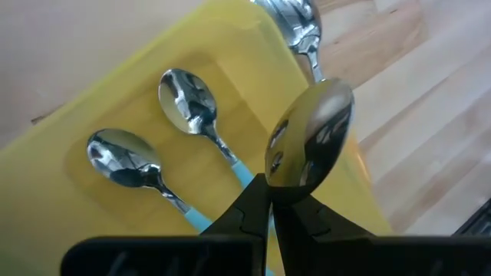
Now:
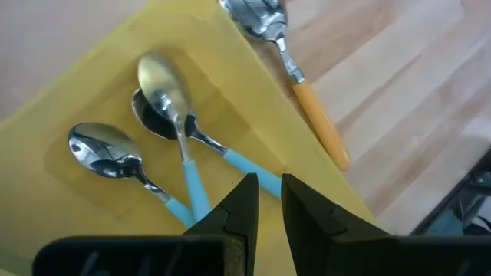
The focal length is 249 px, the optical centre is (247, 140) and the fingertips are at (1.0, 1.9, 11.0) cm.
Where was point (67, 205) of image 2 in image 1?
[81, 211]
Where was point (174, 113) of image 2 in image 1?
[197, 122]
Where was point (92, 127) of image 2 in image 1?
[115, 134]
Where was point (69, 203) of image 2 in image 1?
[83, 210]
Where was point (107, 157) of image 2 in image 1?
[129, 165]
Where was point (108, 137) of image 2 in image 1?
[130, 145]
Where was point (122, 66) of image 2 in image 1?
[148, 75]
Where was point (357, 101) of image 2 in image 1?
[381, 121]
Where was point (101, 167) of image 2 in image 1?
[122, 176]
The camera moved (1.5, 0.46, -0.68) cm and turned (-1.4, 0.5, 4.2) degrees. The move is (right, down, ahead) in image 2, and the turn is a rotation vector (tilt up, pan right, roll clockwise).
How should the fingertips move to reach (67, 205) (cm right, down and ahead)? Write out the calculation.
In image 1: (81, 211)
Lens distortion: small, but the point shifts too little to triangulate reliably
Depth by eye ≈ 14.9 cm
Right of the camera = (x - centre x) * depth / focal length = (67 - 247) * 14.9 / 249 = -10.8 cm
Down from the camera = (y - centre y) * depth / focal length = (205 - 140) * 14.9 / 249 = 3.9 cm
From the fingertips = (right, down, depth) - fingertips = (-10.8, 3.9, 14.9) - (1.0, 1.9, 11.0) = (-11.8, 2.0, 3.9) cm
Is that point where the fingertips would close? no
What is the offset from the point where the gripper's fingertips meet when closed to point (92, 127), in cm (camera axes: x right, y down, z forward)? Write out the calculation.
In image 1: (115, 134)
Lens distortion: small
Without the rotation = (115, 134) rotated by (1.4, -0.5, -4.2) degrees = (112, 138)
Disparity in x = 112 - 92 = 20 px
Pixels from centre = 112 - 247 = -135 px
Depth = (focal length * move right - pixels from centre * move ahead) / disparity = (249 * 1.5 - (-135) * (-0.68)) / 20 = (373.5 - 91.8) / 20 = 281.7 / 20 = 14.1 cm
Right of the camera = (x - centre x) * depth / focal length = (92 - 247) * 14.1 / 249 = -8.8 cm
Down from the camera = (y - centre y) * depth / focal length = (127 - 140) * 14.1 / 249 = -0.7 cm
From the fingertips = (right, down, depth) - fingertips = (-8.8, -0.7, 14.1) - (1.0, 1.9, 11.0) = (-9.8, -2.6, 3.1) cm
Is that point where the fingertips would close? no
